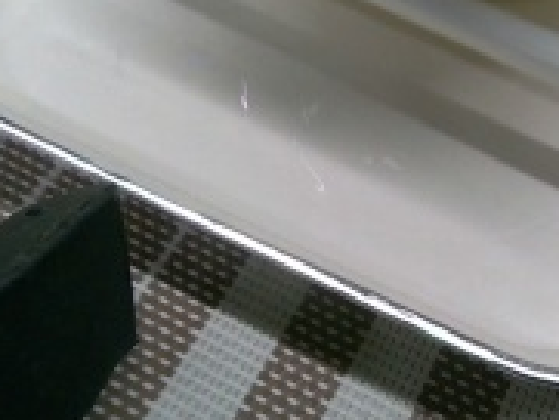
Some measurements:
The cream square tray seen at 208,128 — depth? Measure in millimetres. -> Its depth is about 121 mm.
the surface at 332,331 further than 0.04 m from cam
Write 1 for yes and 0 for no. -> 1
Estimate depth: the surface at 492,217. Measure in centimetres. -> Approximately 10.8 cm.
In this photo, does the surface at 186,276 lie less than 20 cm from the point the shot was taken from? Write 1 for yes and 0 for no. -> 1
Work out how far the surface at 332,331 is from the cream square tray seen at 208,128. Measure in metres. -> Close to 0.042 m.
